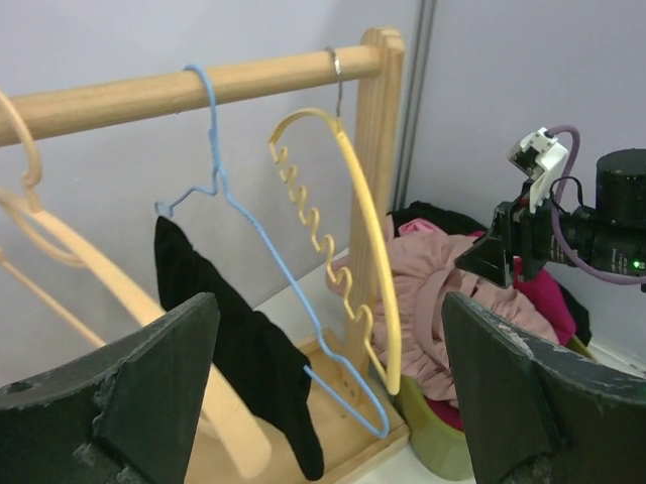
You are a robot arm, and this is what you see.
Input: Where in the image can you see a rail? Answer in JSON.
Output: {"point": [132, 96]}
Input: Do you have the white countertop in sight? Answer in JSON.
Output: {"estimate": false}
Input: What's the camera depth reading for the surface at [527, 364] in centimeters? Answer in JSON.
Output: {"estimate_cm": 8.3}
